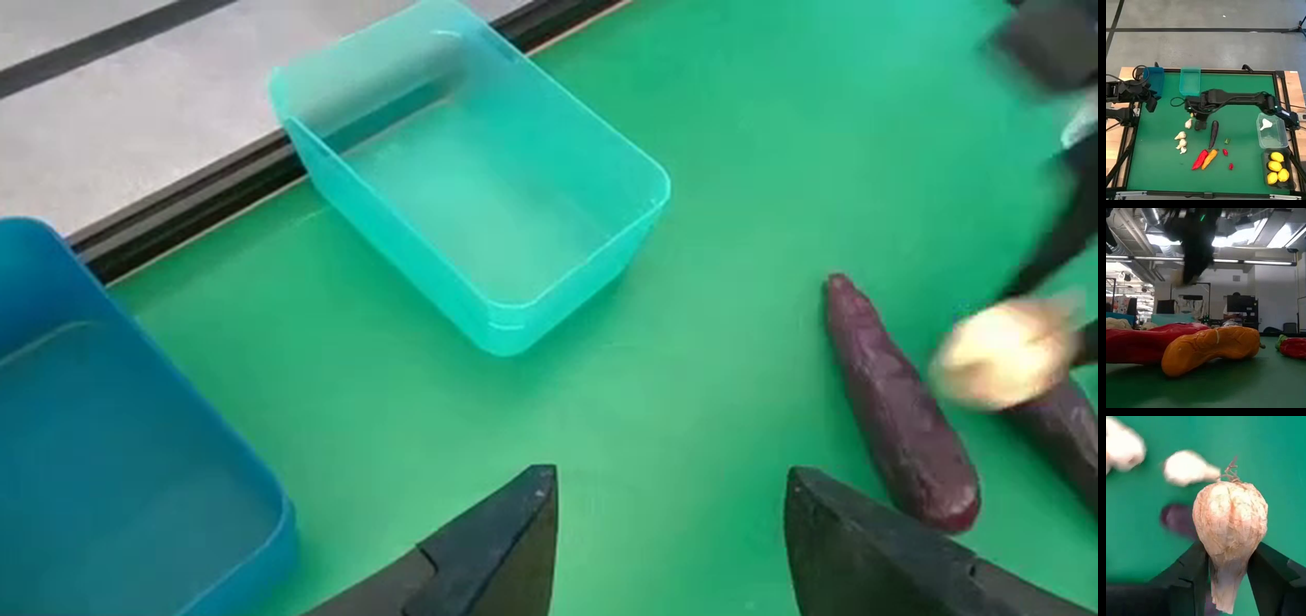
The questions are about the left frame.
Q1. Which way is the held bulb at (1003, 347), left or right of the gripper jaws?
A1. Right

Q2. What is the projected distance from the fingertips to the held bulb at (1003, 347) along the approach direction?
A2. 16.2 cm

